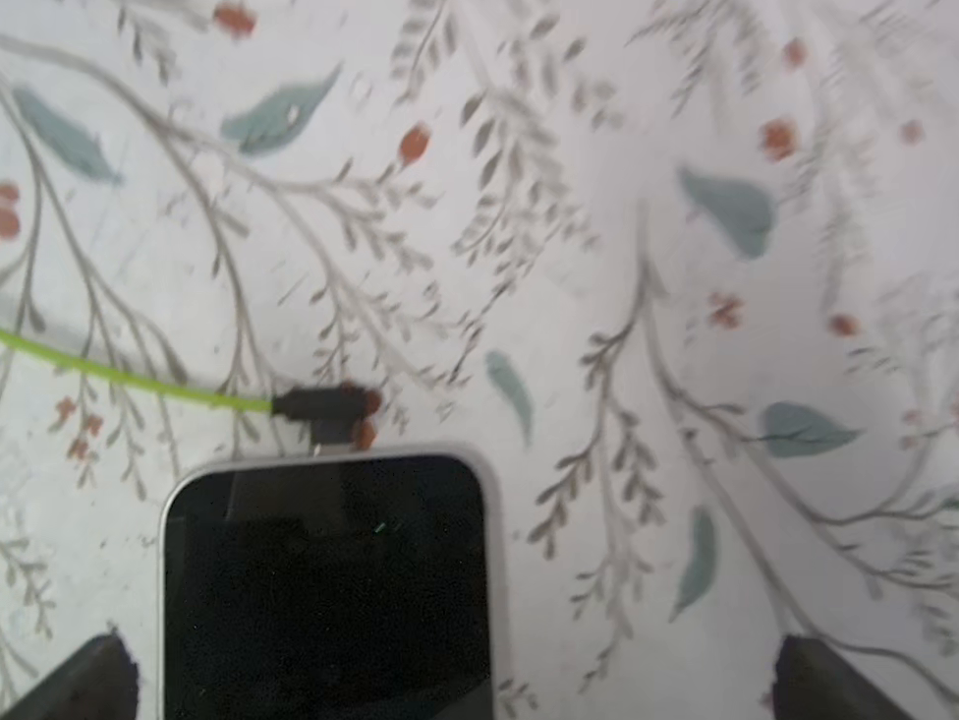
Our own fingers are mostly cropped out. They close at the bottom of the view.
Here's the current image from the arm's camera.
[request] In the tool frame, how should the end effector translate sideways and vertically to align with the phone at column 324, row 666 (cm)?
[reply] 3.1 cm to the left, 4.6 cm down
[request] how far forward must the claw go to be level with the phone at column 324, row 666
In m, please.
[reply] ~0.036 m
